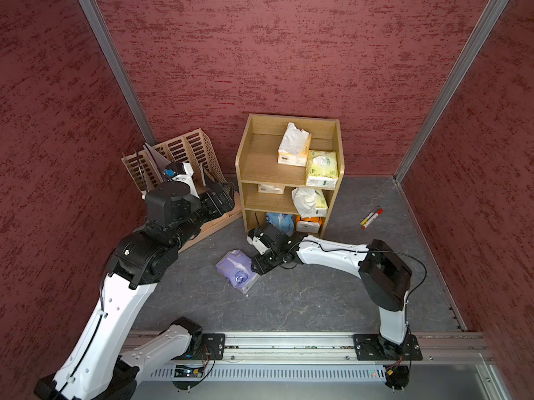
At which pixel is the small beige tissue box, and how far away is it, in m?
(272, 189), 0.907 m
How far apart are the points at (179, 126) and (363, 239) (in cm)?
92.8
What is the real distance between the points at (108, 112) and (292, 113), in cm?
66.9
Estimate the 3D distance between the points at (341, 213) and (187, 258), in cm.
68.5
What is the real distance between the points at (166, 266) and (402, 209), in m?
1.055
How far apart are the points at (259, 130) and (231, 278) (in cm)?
55.3
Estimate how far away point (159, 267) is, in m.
0.394
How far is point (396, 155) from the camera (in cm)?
117.2
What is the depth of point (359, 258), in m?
0.516
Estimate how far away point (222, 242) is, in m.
0.996
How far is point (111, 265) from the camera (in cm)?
38.6
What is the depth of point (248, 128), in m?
0.820
